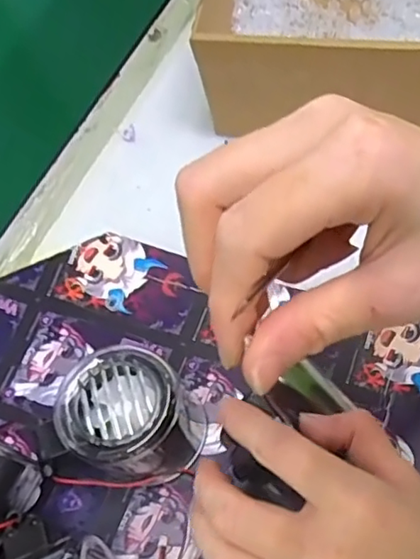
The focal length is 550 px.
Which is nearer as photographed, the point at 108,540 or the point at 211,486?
the point at 211,486

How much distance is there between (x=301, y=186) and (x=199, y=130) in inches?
10.91

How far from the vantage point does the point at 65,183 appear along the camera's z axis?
41.2 centimetres

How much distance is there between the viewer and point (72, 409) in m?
0.262

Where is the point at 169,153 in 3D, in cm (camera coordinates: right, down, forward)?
(-2.3, -8.0, 39.9)

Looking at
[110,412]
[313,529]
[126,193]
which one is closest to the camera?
[313,529]

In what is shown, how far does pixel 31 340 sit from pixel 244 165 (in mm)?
227

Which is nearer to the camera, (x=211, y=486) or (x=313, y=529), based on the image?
(x=313, y=529)

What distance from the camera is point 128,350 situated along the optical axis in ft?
0.886

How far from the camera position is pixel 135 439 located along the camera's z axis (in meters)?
0.247

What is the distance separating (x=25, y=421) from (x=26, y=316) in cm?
6.3

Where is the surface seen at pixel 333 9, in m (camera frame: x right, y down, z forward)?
(0.095, -0.195, 0.436)

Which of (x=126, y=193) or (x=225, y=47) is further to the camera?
(x=126, y=193)

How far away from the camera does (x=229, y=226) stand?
145 millimetres

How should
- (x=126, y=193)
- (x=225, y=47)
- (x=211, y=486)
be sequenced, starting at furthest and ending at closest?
1. (x=126, y=193)
2. (x=225, y=47)
3. (x=211, y=486)

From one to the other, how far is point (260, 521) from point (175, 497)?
11.3 centimetres

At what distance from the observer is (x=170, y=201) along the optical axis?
380mm

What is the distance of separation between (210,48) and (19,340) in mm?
198

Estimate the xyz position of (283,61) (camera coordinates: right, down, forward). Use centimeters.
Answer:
(4.4, -12.0, 33.5)

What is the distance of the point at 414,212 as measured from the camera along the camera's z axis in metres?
0.143

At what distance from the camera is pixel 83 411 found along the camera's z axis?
260 mm

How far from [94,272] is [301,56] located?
0.171 meters

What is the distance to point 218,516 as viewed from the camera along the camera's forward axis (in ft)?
0.602
